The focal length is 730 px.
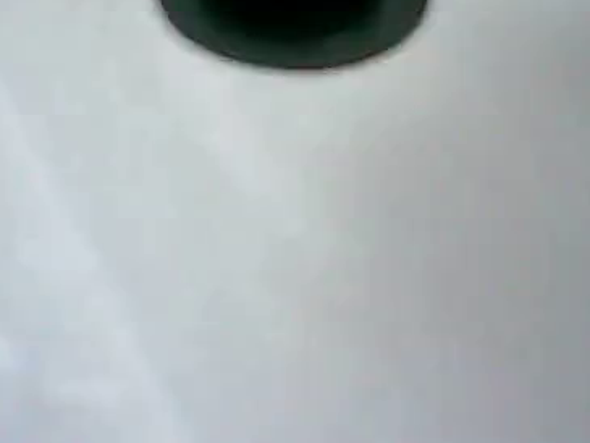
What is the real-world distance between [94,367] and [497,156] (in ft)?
0.411

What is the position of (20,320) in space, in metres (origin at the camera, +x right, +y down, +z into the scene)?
(-0.074, 0.026, 0.201)

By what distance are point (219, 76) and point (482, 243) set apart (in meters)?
0.080

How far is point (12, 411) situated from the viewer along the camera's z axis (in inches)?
8.72

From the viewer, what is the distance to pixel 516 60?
158 mm

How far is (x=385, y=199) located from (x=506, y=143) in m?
0.032

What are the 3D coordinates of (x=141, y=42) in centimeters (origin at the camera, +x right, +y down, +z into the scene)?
(-3.3, -3.8, 15.6)

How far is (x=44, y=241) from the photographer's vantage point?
7.29 inches

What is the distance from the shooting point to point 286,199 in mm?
179

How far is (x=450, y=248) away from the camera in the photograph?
0.614 ft

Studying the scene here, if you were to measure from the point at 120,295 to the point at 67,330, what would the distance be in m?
0.020

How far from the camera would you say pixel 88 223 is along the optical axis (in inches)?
7.18

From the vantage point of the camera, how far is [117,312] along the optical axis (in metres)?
0.200

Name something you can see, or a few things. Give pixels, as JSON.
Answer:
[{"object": "black sleeve", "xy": [293, 49]}]

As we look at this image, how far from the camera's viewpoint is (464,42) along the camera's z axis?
0.156 metres
